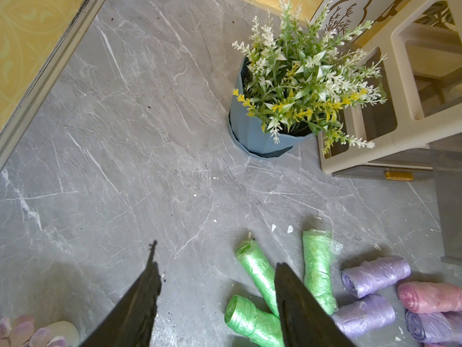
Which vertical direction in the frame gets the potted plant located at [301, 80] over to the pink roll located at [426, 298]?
down
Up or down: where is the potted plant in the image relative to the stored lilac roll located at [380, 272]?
up
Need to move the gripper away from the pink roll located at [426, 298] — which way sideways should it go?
left
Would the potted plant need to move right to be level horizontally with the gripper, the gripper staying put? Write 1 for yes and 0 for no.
0
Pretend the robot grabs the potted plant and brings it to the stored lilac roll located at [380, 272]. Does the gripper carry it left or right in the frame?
right
